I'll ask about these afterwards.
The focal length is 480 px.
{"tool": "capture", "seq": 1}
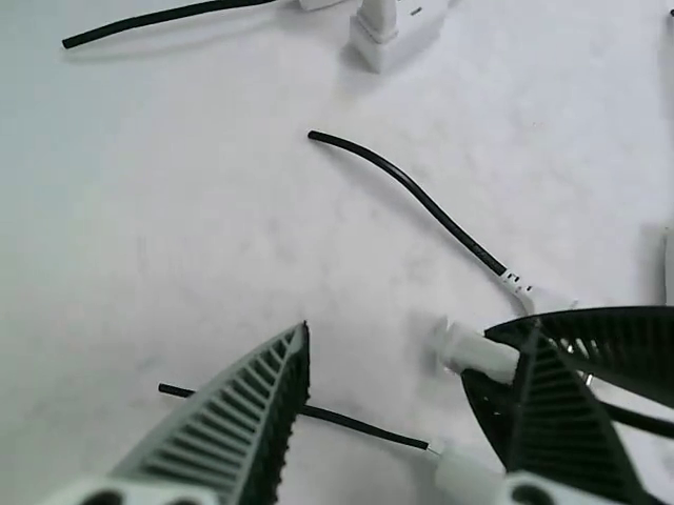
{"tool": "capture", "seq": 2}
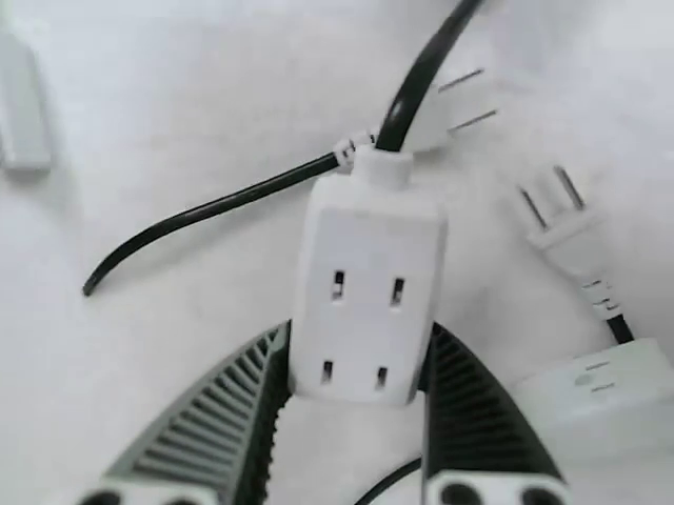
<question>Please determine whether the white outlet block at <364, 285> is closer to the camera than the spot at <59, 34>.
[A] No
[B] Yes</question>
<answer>B</answer>
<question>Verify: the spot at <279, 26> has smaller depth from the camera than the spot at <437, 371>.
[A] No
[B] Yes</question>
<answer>A</answer>
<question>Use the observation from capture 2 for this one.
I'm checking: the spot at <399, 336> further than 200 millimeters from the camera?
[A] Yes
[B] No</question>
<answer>B</answer>
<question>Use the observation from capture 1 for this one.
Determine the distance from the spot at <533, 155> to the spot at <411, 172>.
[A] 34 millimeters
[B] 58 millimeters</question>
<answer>B</answer>
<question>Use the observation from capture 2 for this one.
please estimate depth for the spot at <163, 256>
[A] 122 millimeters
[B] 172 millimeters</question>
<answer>B</answer>
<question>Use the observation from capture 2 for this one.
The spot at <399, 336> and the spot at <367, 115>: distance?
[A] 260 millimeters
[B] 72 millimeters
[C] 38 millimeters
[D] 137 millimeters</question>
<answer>B</answer>
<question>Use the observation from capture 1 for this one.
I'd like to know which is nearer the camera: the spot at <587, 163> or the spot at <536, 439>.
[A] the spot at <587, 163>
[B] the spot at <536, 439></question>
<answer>B</answer>
